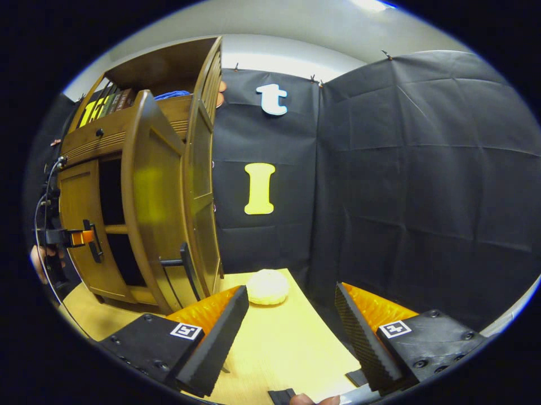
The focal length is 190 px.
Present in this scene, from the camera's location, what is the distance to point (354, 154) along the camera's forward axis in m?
0.844

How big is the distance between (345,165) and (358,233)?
426mm

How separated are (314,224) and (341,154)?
0.560 meters

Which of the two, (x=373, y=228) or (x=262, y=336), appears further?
(x=373, y=228)

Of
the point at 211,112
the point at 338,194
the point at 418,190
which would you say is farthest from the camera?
the point at 338,194

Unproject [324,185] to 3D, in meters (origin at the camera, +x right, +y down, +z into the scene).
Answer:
(0.340, -0.120, 1.091)

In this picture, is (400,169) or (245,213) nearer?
(400,169)

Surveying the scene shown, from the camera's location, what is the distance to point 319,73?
112.0 cm

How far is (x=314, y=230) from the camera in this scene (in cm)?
120.1

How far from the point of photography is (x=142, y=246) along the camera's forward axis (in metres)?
0.130

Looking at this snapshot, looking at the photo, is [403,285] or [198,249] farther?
[403,285]

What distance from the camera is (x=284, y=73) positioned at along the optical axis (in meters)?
1.040

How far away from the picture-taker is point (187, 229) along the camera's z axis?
1.334 feet

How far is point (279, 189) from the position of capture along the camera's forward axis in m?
1.124

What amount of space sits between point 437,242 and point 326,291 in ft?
2.797

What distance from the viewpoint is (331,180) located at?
103.2cm

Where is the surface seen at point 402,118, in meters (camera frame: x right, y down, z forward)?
(0.549, -0.419, 0.542)

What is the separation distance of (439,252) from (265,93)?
1.357m

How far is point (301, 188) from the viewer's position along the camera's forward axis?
1.168 m

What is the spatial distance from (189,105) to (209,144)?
35.9cm

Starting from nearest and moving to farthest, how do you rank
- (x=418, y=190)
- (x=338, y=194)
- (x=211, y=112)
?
(x=418, y=190), (x=211, y=112), (x=338, y=194)

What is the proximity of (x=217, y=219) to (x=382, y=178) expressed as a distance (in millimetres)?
907

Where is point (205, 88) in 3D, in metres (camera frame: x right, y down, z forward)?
(-0.230, -0.430, 0.462)
